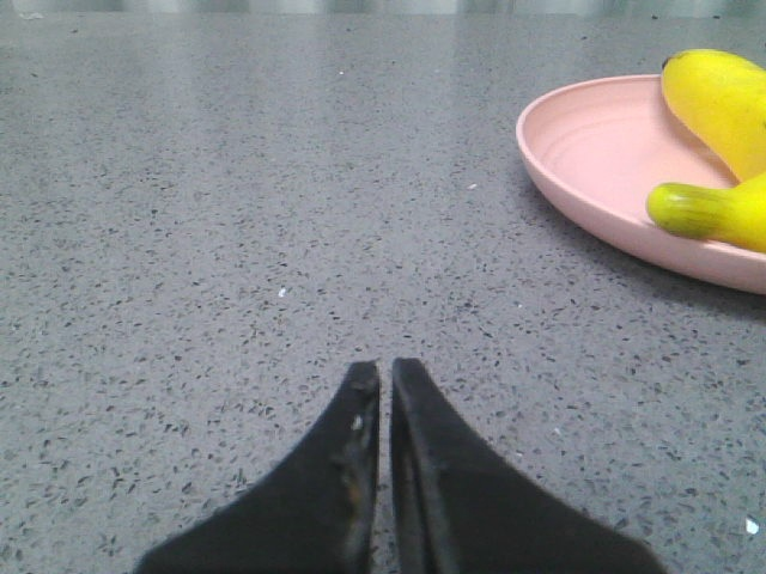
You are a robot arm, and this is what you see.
From the jaws, how far left or right is the pink plate at column 599, row 157 in centimetres? Positive means right.

11.4

Along the approach direction, how far must the gripper still advance to reach the pink plate at column 599, row 157 in centimetres?

20.7

